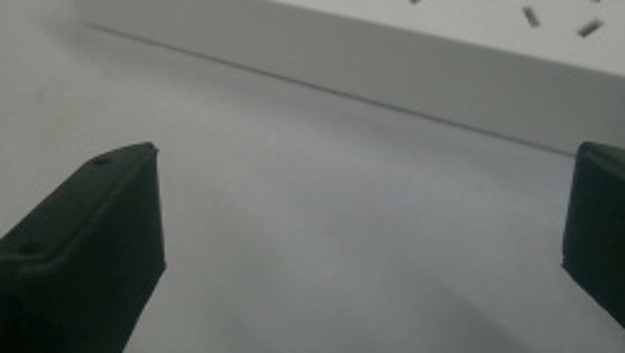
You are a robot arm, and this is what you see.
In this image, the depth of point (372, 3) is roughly 141 millimeters.
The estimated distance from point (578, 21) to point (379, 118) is 57 millimeters.
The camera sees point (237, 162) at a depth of 155 millimeters.
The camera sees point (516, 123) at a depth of 142 millimeters.
